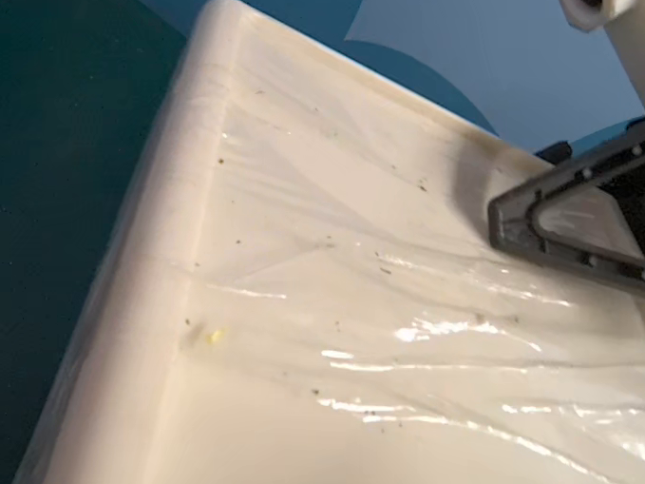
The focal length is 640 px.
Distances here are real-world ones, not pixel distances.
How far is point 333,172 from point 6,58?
38.0 centimetres

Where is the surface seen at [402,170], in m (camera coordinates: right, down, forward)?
(0.025, -0.021, 0.204)

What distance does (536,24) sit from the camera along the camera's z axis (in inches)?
21.26

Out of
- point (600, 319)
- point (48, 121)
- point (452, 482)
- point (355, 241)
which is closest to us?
point (452, 482)

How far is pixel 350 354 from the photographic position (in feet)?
0.484

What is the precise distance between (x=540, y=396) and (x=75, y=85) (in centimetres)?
42.4

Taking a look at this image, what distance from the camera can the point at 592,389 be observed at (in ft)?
0.615

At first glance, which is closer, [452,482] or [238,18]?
[452,482]

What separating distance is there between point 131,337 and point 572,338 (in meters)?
0.136

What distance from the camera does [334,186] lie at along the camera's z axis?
0.182 metres

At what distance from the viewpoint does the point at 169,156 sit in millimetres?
152

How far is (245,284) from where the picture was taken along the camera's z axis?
144 millimetres

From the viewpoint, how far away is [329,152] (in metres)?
0.191

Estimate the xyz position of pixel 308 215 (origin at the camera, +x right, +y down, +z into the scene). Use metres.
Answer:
(-0.004, -0.006, 0.169)

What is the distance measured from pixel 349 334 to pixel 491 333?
0.049 m

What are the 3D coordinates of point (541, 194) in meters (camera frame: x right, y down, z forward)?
(0.071, -0.014, 0.211)

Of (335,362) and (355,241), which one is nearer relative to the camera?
(335,362)

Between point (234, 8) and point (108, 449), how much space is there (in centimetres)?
15.8

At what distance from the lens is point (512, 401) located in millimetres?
166

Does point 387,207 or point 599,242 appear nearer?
point 387,207

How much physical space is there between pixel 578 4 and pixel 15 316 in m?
0.309

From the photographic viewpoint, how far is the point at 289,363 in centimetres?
13.7

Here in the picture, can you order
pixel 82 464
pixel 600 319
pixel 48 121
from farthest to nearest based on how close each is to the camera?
pixel 48 121 > pixel 600 319 > pixel 82 464
